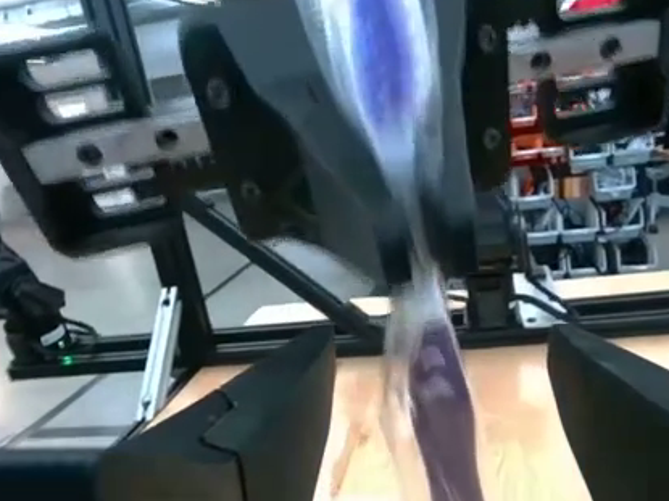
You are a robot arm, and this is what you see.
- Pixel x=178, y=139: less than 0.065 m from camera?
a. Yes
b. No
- b
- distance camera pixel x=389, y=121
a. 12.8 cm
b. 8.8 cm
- b
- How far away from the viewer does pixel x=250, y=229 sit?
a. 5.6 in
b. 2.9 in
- a
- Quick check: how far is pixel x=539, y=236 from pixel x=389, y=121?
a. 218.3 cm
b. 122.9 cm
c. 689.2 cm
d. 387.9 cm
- a
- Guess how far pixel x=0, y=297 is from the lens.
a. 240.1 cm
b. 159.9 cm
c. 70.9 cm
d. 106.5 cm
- c
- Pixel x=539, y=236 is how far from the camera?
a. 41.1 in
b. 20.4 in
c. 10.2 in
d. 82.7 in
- d
